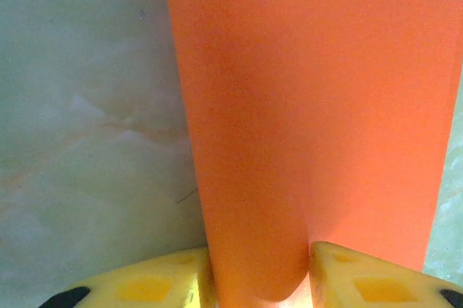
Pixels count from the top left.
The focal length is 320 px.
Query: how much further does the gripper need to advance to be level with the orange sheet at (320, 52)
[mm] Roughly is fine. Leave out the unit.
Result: 10
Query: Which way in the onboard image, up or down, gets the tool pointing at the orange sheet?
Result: up
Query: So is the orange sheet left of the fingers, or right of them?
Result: right
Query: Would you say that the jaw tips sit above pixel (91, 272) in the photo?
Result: yes
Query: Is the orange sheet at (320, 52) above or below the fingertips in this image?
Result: above
